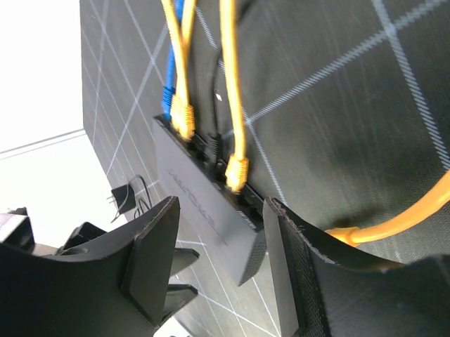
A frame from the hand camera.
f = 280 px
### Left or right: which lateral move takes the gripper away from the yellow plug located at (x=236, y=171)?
left

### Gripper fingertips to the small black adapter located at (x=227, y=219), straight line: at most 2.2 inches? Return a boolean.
false

